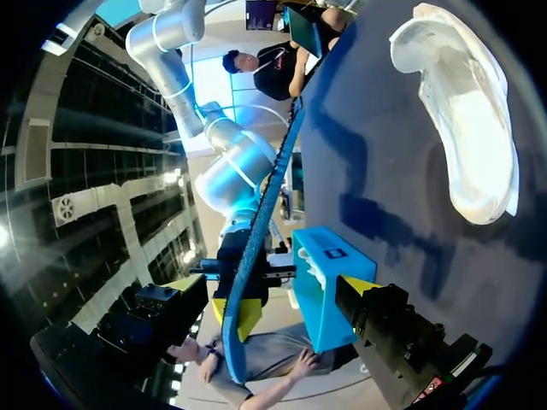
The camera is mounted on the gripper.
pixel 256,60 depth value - 1.019 meters.
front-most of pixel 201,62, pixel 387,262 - Pixel 387,262.
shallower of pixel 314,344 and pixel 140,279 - Pixel 314,344.
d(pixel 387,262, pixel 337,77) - 0.539 meters.
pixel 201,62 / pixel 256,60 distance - 0.597 meters.
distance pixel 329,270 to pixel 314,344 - 0.289 meters.
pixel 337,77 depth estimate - 0.423 meters.
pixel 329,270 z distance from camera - 0.384 meters.
